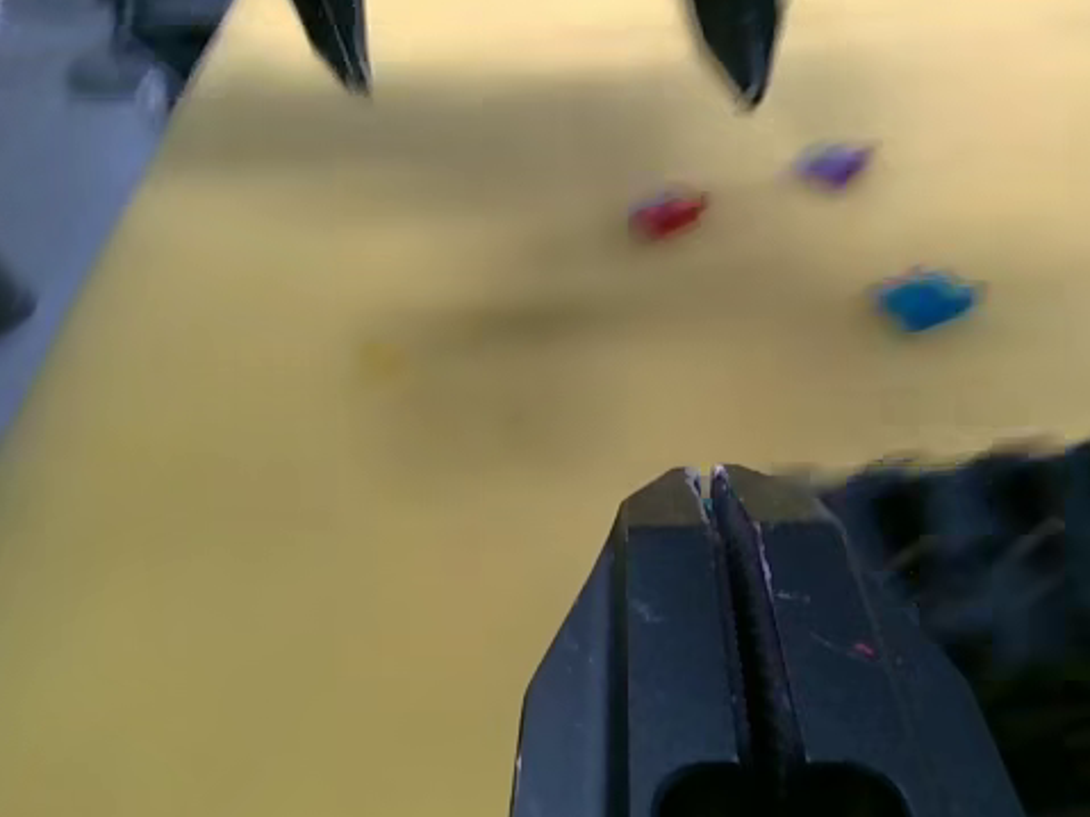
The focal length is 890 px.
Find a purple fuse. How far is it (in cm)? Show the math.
Position in the image: (831, 164)
Edge pixels: (795, 168), (868, 168)
Apparent size = 868 - 795 = 73 px
True size ≈ 2.1 cm
Depth = focal length * true size / apparent size = 890 * 2.1 / 73 = 25.6 cm
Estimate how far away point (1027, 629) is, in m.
0.118
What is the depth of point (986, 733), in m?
0.062
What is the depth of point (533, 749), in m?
0.061
